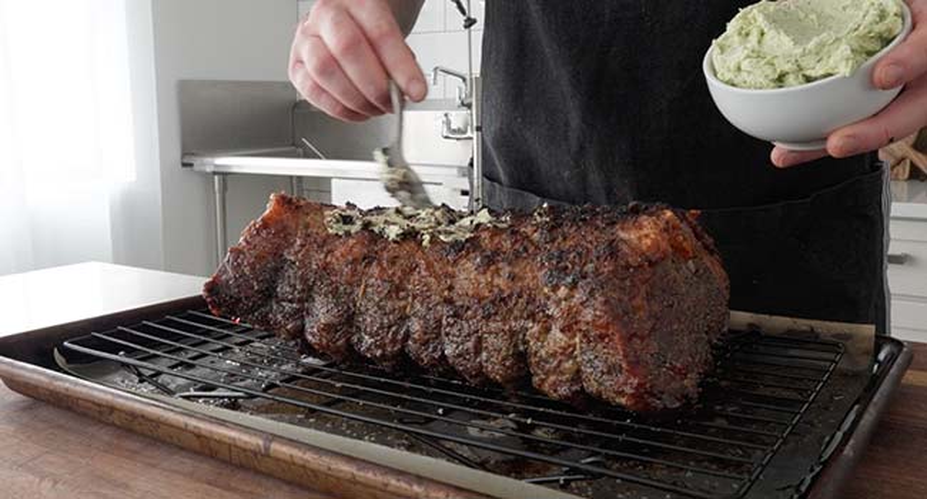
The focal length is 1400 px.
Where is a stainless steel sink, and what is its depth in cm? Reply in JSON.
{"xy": [341, 146], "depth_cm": 290.1}
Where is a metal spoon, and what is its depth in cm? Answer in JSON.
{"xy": [398, 166], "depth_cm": 119.7}
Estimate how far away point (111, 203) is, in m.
2.62
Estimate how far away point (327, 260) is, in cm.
116.4
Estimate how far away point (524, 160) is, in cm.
141.2
